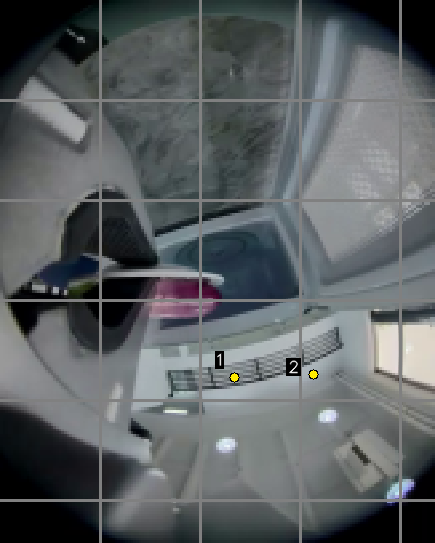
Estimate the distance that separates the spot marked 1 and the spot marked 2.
9.1 ft
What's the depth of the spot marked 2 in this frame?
10.0 ft
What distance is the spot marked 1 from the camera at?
11.1 ft
